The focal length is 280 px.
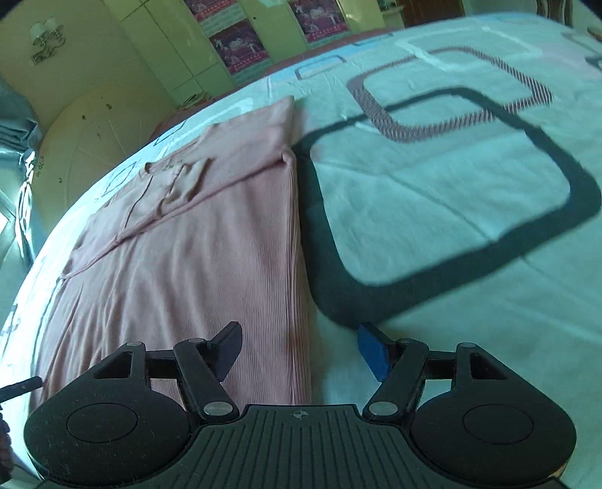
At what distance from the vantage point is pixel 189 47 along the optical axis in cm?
181.4

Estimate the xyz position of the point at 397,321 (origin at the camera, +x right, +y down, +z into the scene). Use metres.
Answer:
(0.057, 0.036, 0.156)

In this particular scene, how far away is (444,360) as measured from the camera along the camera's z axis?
80 millimetres

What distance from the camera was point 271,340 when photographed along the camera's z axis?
177mm

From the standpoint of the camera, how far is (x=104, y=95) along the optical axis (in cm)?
129.0

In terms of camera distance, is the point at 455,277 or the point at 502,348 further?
the point at 455,277

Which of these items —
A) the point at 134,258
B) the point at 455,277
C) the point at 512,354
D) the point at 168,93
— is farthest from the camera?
the point at 168,93

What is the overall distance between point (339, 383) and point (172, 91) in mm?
2883

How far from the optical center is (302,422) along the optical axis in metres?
0.054

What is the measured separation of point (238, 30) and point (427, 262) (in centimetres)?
261.7

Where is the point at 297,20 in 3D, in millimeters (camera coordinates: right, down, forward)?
(-33, -2044, 1740)

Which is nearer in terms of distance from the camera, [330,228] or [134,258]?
[330,228]

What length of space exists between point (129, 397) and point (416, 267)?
0.548 feet

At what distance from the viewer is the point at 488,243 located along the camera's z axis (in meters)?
0.155

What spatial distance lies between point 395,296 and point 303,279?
67 mm

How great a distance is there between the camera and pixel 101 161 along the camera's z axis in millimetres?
1239

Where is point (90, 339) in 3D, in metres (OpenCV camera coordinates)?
(-0.264, 0.099, 0.268)

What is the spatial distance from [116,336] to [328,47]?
76.47 inches

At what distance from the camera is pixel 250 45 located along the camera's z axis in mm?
1900

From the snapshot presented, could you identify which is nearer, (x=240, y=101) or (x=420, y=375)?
(x=420, y=375)

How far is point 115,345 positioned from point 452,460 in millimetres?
306

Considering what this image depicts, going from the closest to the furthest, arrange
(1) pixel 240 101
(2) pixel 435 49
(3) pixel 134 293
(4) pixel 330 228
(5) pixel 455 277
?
(5) pixel 455 277, (4) pixel 330 228, (3) pixel 134 293, (2) pixel 435 49, (1) pixel 240 101

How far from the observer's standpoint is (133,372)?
6.5 cm
